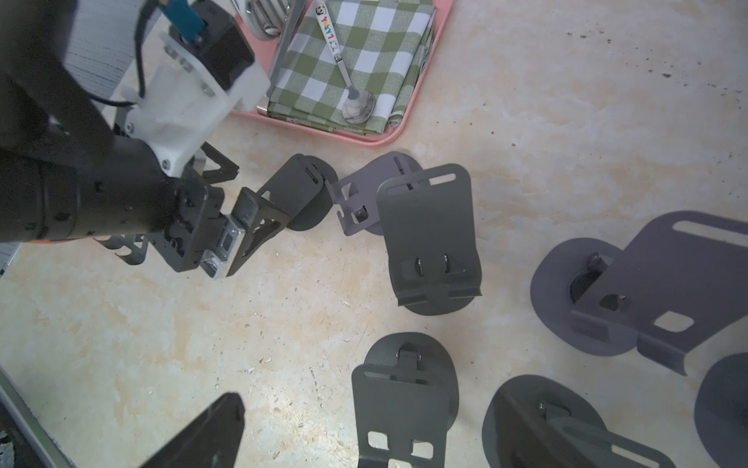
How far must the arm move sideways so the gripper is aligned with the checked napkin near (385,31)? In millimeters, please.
Right 16 mm
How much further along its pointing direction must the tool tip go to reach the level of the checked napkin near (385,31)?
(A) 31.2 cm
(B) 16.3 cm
A
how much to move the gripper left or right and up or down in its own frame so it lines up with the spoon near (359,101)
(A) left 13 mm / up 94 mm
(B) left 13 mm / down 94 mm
A
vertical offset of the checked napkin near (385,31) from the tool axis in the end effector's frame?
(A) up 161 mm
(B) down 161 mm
A
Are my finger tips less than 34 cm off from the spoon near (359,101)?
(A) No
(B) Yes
B
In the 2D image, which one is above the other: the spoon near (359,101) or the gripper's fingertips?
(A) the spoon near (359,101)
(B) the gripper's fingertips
A
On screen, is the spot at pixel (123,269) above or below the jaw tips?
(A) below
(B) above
B
